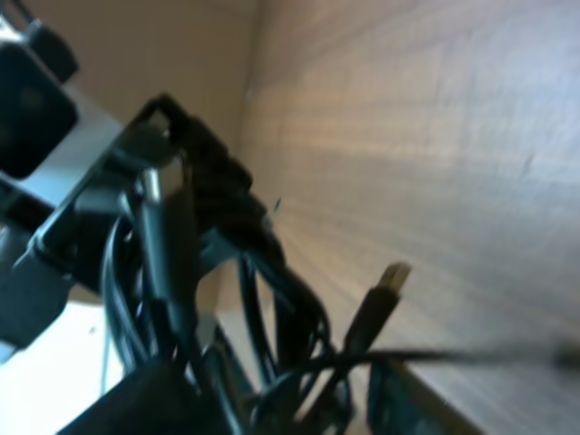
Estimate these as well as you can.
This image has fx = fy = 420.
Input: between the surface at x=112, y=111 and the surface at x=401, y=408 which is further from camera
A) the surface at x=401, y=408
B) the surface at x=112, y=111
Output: B
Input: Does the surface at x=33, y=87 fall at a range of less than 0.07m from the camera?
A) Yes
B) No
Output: B
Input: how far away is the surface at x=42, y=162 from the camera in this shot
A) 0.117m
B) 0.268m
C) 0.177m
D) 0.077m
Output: C
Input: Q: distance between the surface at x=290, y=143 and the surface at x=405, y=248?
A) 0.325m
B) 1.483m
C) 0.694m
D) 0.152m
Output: A
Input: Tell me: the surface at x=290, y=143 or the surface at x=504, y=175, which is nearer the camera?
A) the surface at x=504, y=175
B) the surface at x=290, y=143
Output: A
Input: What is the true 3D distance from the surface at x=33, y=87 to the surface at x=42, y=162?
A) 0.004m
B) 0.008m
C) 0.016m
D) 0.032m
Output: D
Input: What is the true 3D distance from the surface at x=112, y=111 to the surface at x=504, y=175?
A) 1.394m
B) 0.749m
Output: B
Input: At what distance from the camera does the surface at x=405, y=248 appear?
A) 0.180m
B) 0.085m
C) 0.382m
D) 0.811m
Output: C
